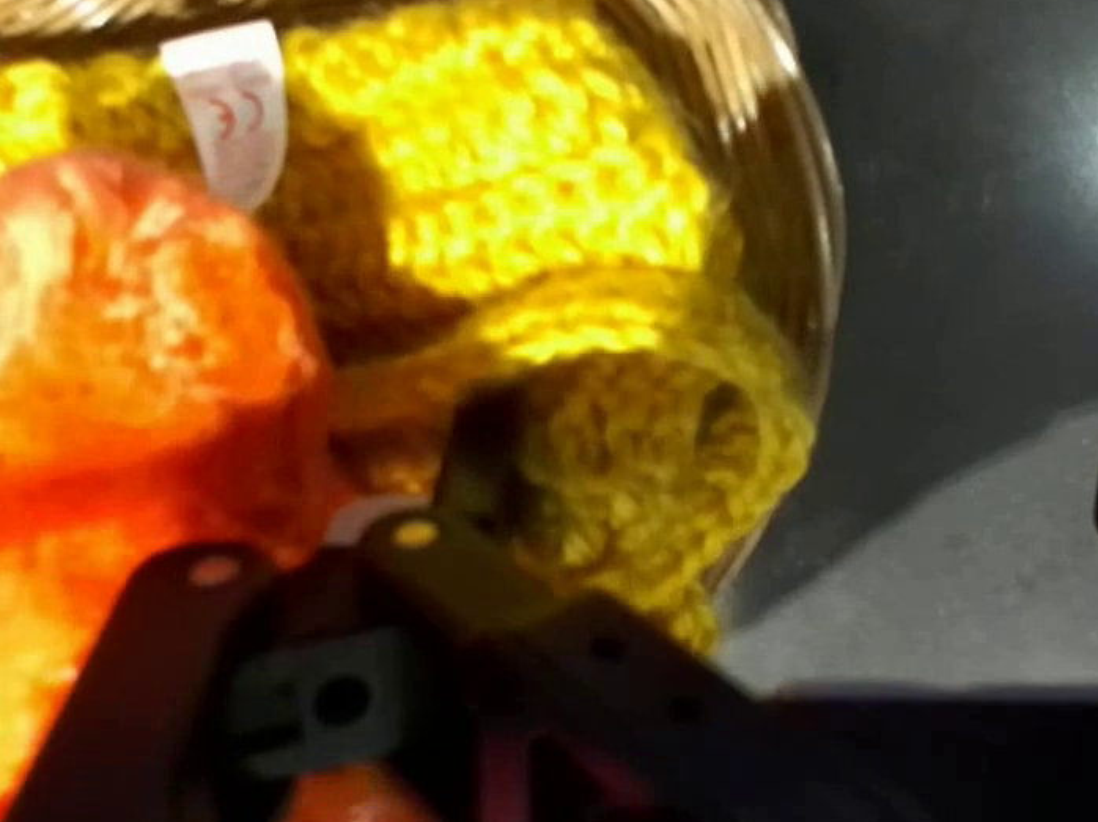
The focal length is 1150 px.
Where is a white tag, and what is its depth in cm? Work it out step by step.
Position in the image: (222, 62)
Opposite edges: (215, 31), (258, 206)
Span in pixels = √((258 - 215)² + (206 - 31)²) = 180 px
Actual span ≈ 2.5 cm
Distance = focal length × actual span / span in pixels = 1150 × 2.5 / 180 = 16.0 cm
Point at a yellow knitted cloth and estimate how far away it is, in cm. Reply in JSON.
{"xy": [496, 216], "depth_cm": 16.2}
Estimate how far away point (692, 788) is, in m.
0.077
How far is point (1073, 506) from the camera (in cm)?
24.7
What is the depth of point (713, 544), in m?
0.161
